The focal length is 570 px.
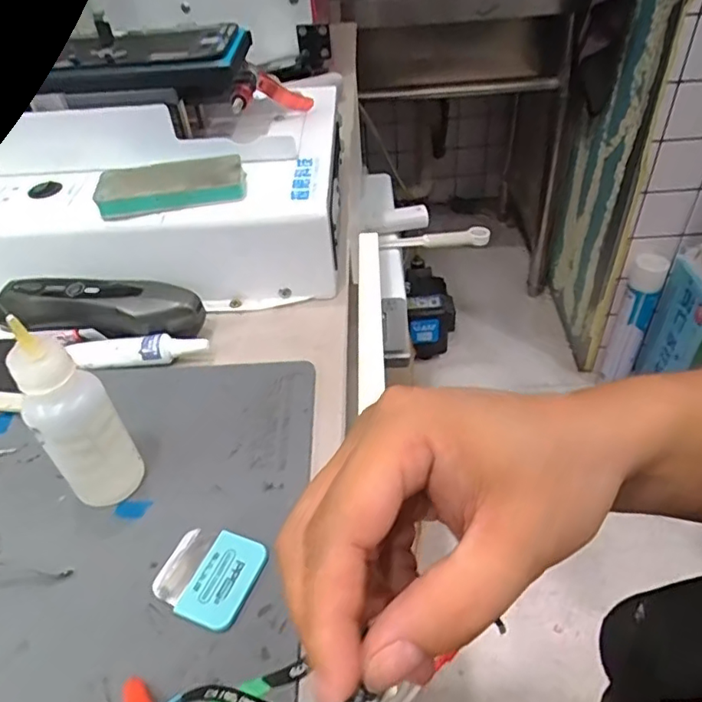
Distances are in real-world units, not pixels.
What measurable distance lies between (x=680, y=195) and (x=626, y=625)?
968mm

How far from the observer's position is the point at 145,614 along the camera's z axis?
24.2cm

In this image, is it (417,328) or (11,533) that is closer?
(11,533)

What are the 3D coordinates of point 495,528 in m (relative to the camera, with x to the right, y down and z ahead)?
(0.039, 0.047, 0.154)

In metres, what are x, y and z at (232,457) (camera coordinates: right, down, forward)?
(-0.062, 0.055, 0.300)

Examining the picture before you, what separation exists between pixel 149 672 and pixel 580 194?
1476mm

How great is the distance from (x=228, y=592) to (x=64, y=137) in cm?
36.7

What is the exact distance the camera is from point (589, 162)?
4.468 feet

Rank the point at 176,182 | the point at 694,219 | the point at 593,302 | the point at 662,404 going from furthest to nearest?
the point at 593,302 → the point at 694,219 → the point at 176,182 → the point at 662,404

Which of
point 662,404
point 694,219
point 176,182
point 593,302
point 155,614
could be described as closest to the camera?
point 662,404

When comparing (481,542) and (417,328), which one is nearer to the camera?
(481,542)

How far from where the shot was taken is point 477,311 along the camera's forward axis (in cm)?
164.1

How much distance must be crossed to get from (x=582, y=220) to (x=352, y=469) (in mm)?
1470

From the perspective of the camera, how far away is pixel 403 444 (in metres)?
0.157

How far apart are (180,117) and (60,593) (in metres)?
0.313

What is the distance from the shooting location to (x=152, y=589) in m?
0.250

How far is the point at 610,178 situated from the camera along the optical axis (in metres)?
1.197

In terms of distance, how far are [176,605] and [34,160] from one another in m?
0.363

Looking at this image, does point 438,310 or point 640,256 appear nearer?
point 640,256

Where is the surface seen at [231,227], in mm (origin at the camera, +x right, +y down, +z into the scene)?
(-77, -80, 369)

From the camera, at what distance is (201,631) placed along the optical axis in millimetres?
235

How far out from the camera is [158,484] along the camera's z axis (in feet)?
0.948

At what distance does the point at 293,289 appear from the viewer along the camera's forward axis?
40.0 cm
